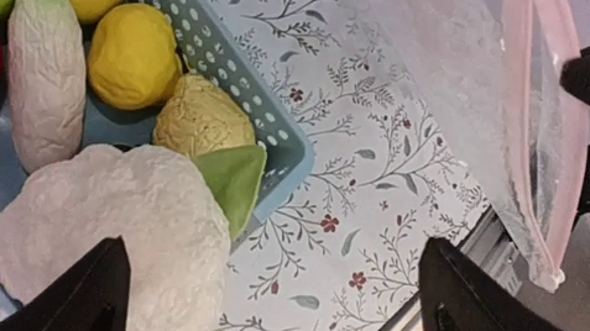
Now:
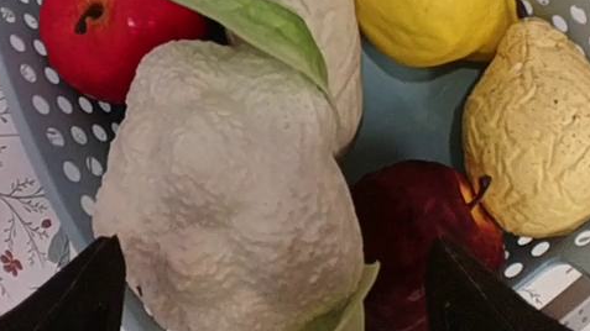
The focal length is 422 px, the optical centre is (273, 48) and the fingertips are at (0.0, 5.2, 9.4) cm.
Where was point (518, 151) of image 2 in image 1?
[175, 146]
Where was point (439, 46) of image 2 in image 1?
[139, 96]
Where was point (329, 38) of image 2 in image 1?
[67, 89]
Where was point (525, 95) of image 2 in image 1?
[179, 116]
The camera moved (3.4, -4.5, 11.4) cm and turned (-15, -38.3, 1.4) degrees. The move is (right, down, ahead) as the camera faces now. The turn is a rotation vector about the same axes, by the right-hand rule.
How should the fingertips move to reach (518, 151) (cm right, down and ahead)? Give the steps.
Same point in image 1: (175, 146)
Lens distortion: too large to triangulate
Depth by eye ≈ 12.4 cm
Right of the camera ≈ 8.4 cm
Down from the camera ≈ 3.5 cm
Offset = (right, down, depth) − fingertips = (8.4, 3.5, 12.4) − (0.0, 5.2, 9.4) = (8.4, -1.7, 3.0) cm
Would the fingertips close on that exact spot? no
